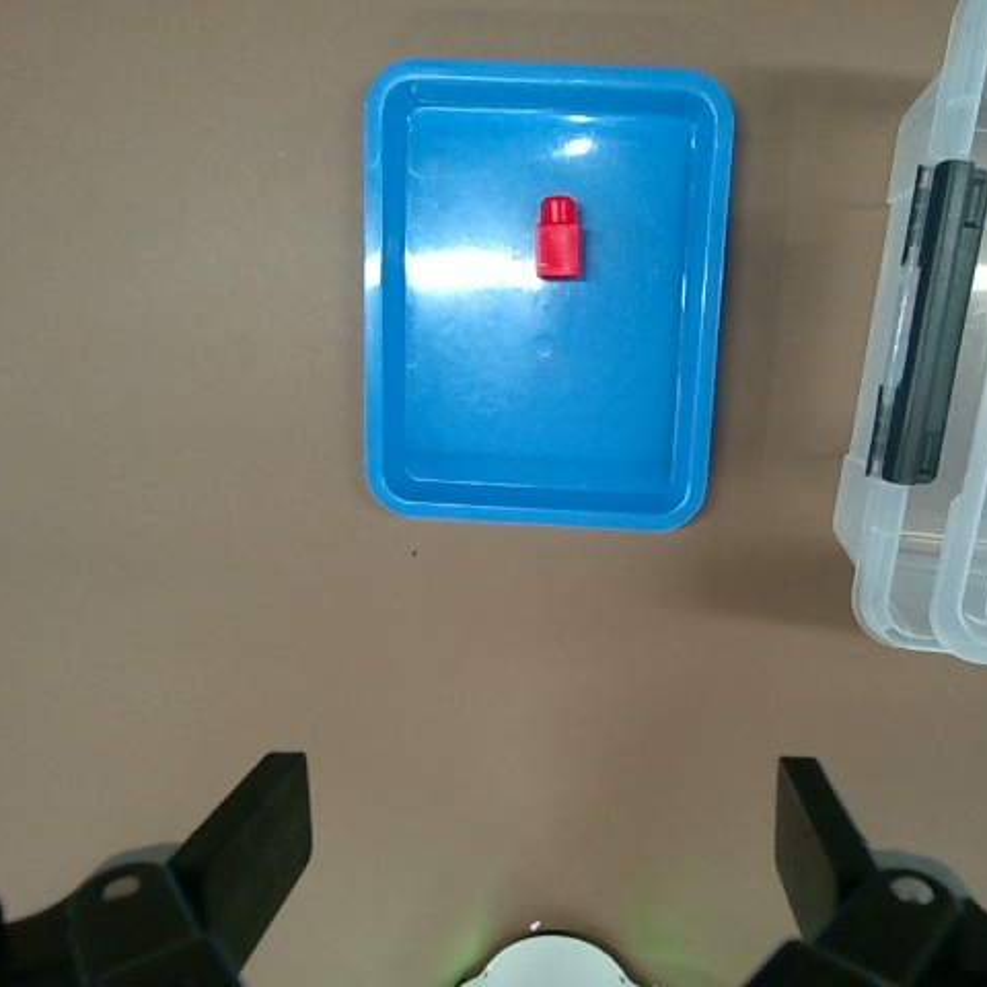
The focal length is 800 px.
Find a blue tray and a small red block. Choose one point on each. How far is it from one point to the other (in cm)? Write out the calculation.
Blue tray: at (391, 309), depth ≈ 60.3 cm
Small red block: at (560, 235), depth ≈ 57.4 cm
Gap in the image plane ≈ 13.7 cm
Depth gap = 60.3 − 57.4 = 2.9 cm
Straight-line distance = √(gap in the image plane² + depth gap²) = √(13.7² + 2.9²) = 14.0 cm
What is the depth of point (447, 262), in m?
0.610
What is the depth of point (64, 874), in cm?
72.9
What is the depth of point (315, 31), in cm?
58.1
